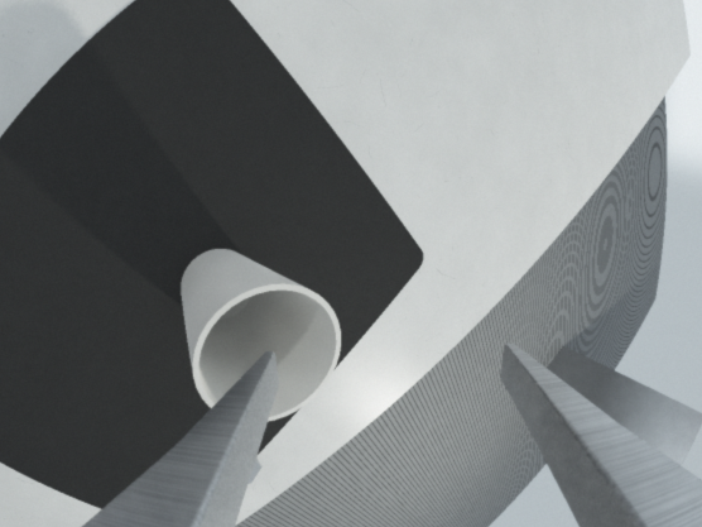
For this image, determine the depth of the surface at (95,168). -> 8.1 inches, roughly.
So how far away from us is the cup near (255,329) in this picture? -> Depth: 10.5 inches.
Along the viewing direction, how far away is the surface at (33,303)? -> It's about 8.0 inches away.
What is the true 3D distance from the surface at (95,168) to the surface at (633,91)? -> About 33.4 inches, straight-line.
From the camera, how far is the surface at (385,450)? -> Looks like 74.7 inches.
Straight-line distance, the cup near (255,329) to the surface at (33,303)? -> roughly 6.3 inches
